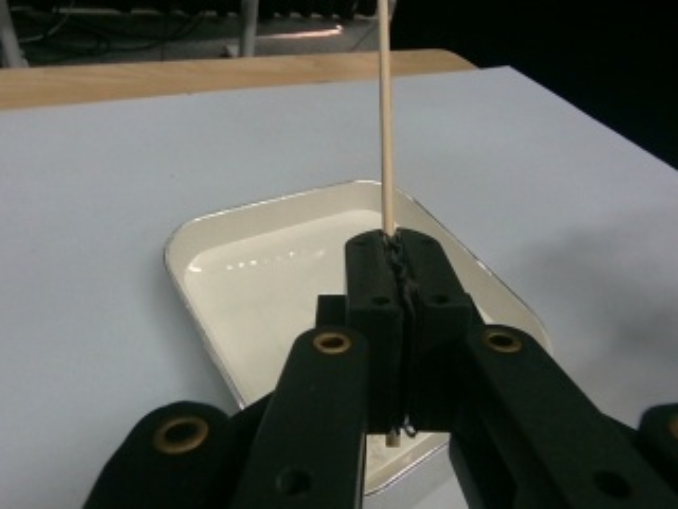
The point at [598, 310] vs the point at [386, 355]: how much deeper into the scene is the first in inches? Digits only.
7.7
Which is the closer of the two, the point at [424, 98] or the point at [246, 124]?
point at [246, 124]
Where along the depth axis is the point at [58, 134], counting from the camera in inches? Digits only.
11.1
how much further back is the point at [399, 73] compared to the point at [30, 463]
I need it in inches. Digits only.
13.3
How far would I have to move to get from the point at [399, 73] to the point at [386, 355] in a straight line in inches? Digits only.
18.5
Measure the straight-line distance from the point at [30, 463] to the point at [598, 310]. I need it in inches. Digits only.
11.4
